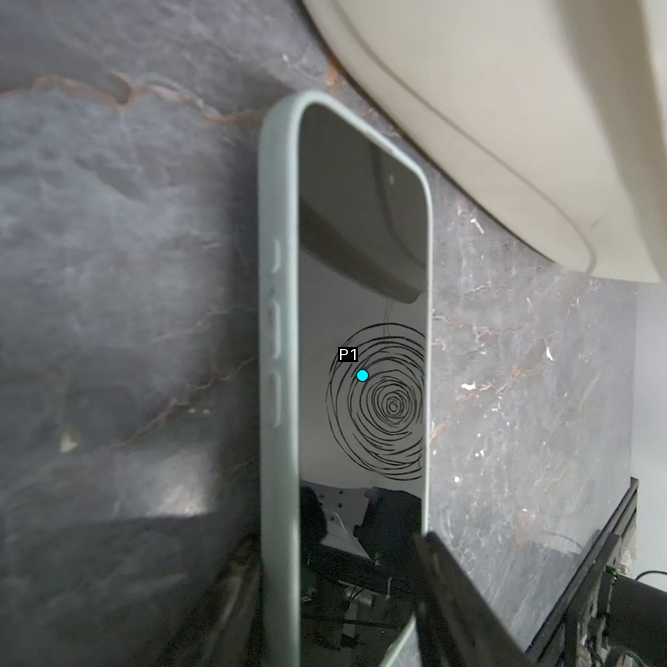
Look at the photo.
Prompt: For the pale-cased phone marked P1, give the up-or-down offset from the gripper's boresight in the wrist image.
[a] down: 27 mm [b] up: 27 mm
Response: [b] up: 27 mm

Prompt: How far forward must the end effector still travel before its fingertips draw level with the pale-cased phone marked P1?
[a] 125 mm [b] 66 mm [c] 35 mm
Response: [c] 35 mm

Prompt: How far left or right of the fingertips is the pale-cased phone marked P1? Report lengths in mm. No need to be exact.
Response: right: 8 mm

